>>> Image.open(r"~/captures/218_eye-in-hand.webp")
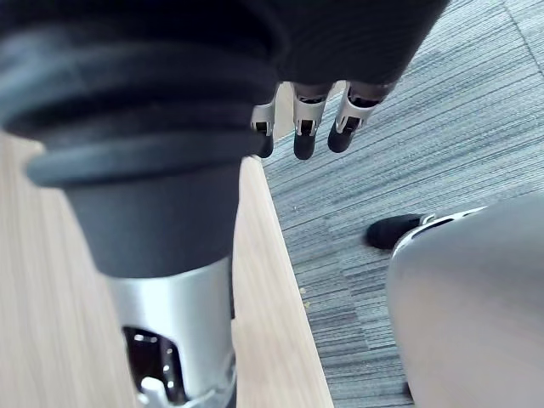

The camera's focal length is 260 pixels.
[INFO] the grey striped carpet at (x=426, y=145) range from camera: 550 millimeters.
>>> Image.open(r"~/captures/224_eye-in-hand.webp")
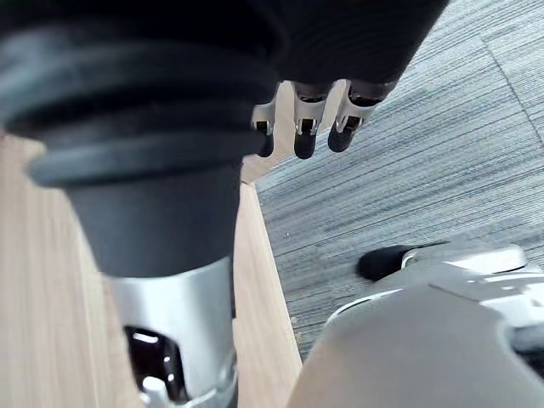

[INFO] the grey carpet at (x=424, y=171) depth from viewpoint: 560 millimeters.
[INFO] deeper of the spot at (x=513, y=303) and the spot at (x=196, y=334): The spot at (x=513, y=303).
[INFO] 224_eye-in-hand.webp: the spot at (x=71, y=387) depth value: 245 millimeters.
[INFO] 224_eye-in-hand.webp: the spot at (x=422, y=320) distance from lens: 105 millimeters.
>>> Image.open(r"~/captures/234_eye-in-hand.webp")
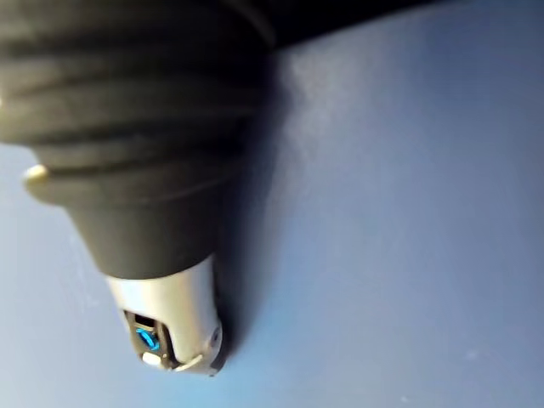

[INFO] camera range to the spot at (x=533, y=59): 76 millimeters.
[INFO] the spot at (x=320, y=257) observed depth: 111 millimeters.
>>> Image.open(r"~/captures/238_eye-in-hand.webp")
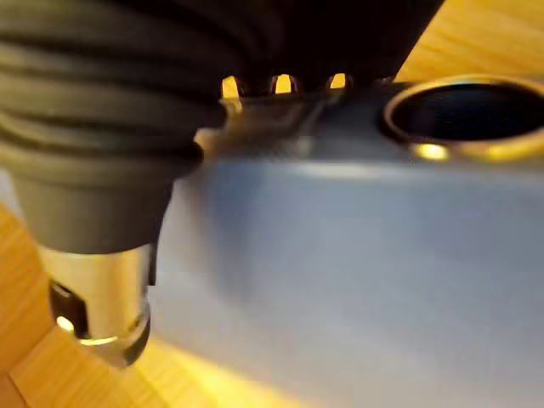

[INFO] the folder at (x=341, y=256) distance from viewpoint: 83 millimeters.
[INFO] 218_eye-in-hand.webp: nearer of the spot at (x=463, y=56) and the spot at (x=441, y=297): The spot at (x=441, y=297).
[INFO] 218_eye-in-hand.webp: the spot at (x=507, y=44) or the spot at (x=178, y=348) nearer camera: The spot at (x=178, y=348).
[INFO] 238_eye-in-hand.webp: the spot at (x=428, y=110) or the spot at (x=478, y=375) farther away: The spot at (x=478, y=375).
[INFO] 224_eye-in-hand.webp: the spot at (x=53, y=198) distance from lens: 297 millimeters.
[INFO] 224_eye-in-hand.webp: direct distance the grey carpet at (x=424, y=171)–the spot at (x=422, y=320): 556 millimeters.
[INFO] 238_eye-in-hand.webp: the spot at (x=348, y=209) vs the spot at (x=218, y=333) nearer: The spot at (x=348, y=209).
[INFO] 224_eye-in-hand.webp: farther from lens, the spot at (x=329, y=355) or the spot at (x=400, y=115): The spot at (x=400, y=115).
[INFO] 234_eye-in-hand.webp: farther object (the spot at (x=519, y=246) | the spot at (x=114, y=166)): The spot at (x=519, y=246).
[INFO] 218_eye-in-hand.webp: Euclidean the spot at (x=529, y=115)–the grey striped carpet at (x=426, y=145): 183 millimeters.
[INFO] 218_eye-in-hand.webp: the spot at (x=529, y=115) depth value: 478 millimeters.
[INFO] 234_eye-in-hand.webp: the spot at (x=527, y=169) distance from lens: 83 millimeters.
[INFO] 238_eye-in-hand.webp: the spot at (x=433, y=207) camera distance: 65 millimeters.
